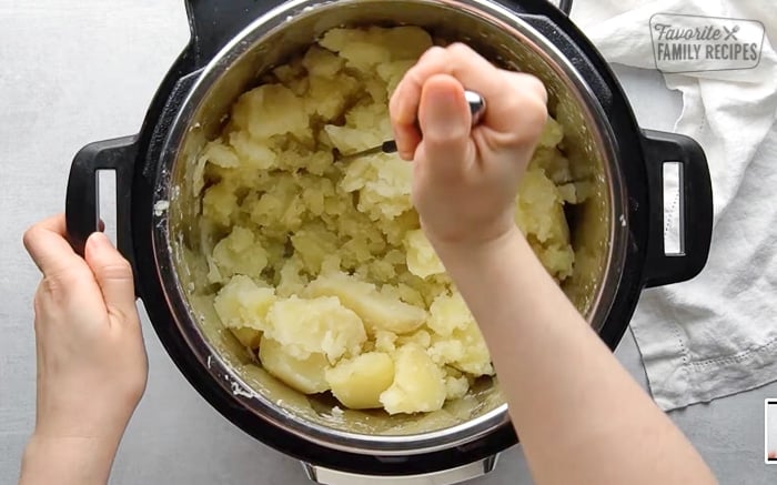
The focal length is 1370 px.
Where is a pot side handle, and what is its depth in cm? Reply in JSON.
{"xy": [687, 208], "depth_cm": 72.3}
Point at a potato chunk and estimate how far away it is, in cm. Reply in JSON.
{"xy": [369, 303], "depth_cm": 77.2}
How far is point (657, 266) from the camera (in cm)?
71.9
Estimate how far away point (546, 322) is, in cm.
63.1
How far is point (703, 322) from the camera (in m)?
0.868
